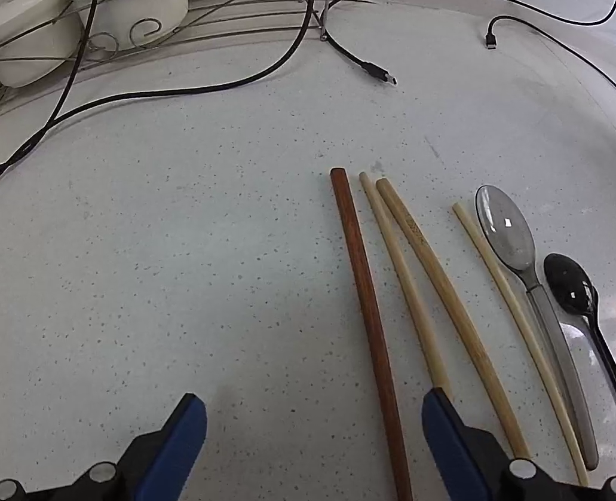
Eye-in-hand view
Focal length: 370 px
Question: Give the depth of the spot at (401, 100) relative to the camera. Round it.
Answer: 9 inches

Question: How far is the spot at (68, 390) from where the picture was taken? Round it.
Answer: 5 inches

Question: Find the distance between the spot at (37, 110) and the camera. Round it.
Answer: 9 inches

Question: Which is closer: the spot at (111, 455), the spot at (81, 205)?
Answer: the spot at (111, 455)

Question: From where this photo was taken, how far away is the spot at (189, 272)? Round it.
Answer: 6 inches

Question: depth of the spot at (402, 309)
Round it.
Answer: 6 inches

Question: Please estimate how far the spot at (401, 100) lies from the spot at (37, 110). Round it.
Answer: 11 inches

